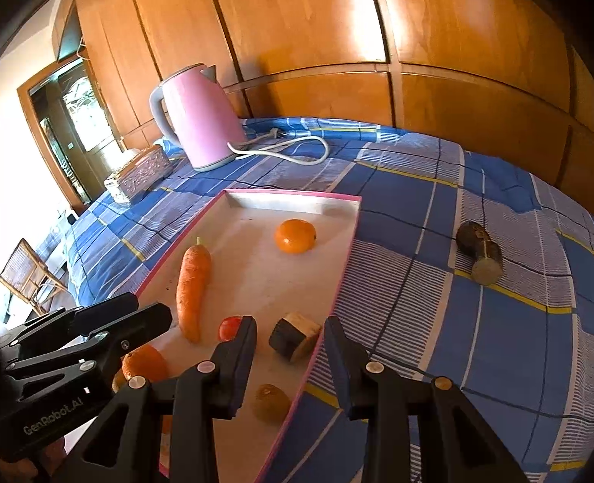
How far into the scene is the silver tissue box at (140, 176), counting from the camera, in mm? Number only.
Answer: 480
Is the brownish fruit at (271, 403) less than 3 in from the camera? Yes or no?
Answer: No.
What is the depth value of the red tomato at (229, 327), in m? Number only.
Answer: 0.161
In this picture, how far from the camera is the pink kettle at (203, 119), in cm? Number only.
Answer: 40.6
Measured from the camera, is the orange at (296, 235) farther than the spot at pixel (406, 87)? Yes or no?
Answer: No.
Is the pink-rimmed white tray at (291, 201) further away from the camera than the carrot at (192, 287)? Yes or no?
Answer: Yes.
